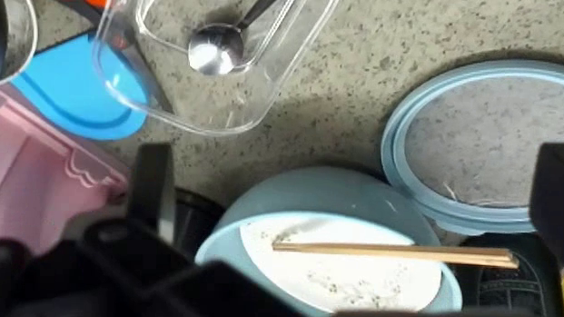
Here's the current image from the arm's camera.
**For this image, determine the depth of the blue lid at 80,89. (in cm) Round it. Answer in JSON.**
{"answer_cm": 55}

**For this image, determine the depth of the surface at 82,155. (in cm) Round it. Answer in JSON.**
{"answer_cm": 61}

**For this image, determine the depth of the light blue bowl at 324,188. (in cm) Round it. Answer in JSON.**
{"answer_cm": 52}

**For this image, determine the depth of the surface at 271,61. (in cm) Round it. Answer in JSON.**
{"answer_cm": 51}

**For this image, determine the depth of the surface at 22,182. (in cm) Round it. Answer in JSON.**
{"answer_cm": 57}

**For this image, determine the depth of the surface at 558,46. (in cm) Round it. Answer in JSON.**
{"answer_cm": 46}

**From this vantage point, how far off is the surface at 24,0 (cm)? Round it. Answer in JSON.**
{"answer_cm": 46}

